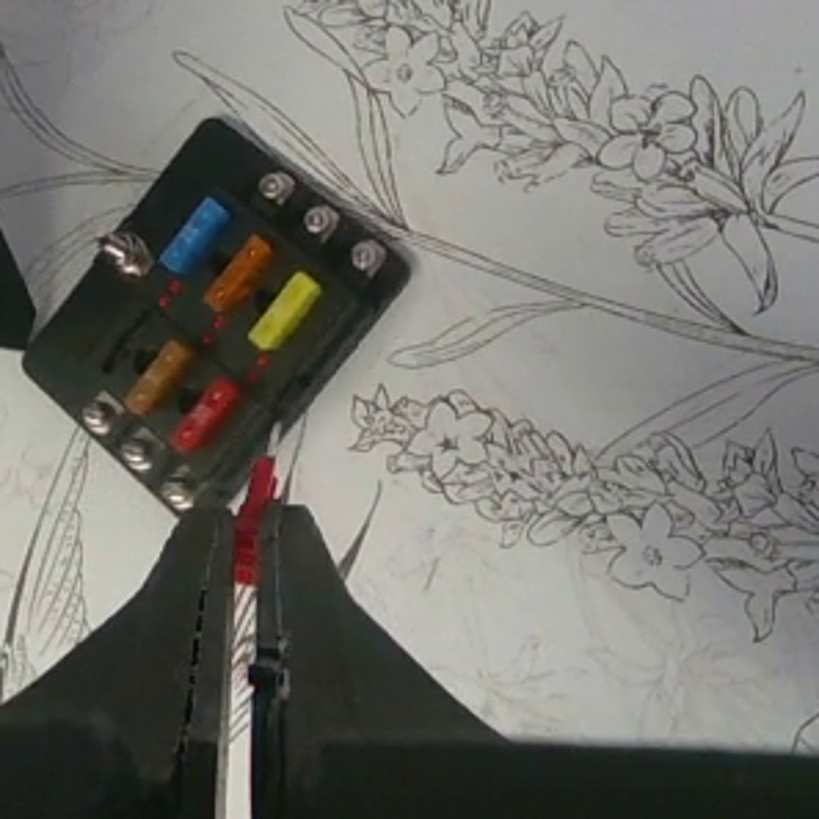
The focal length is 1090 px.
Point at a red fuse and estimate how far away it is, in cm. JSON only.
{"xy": [221, 395], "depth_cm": 26.0}
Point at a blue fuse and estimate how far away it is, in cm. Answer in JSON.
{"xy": [208, 221], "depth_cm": 25.7}
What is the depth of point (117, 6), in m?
0.303
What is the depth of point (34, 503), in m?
0.293
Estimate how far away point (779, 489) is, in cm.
23.4
